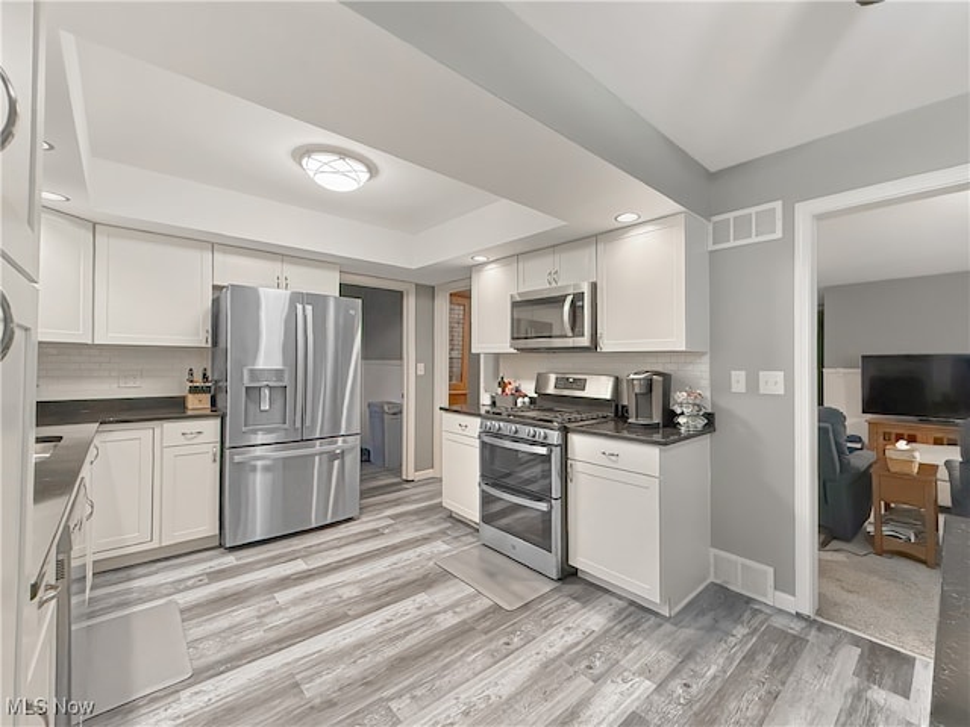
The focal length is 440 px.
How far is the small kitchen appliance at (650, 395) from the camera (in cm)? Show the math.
Endpoints: (648, 370), (648, 425)
Real span: about 33.3 cm
Span in pixels = 425 - 370 = 55 px
Distance from the camera = focal length * real span / span in pixels = 440 * 33.3 / 55 = 266.4 cm
